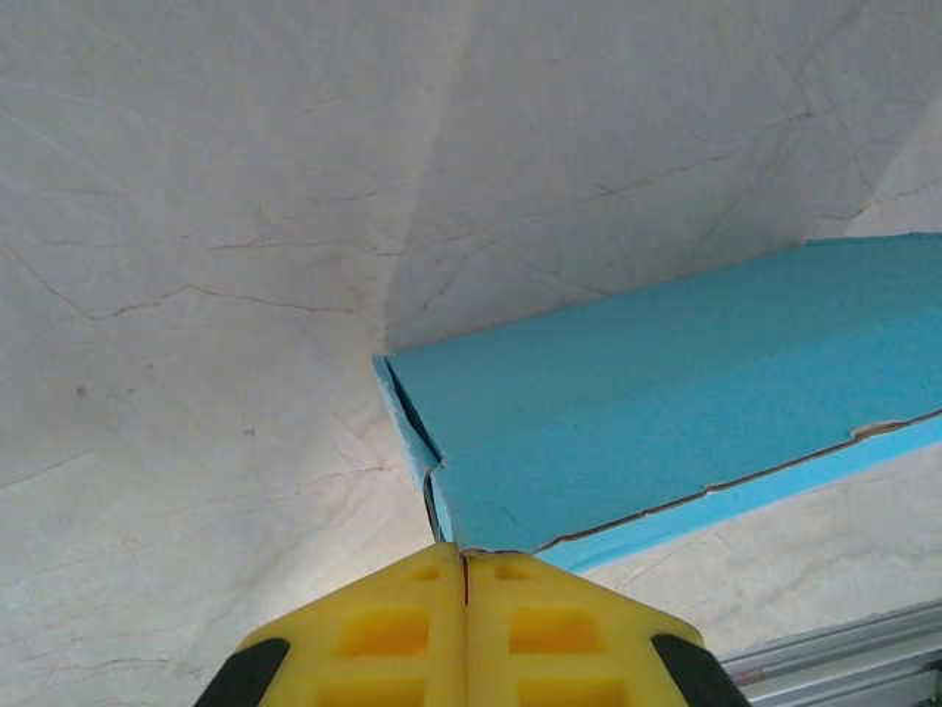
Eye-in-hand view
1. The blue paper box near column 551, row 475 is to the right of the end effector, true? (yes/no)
yes
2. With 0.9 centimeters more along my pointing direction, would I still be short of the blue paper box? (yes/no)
yes
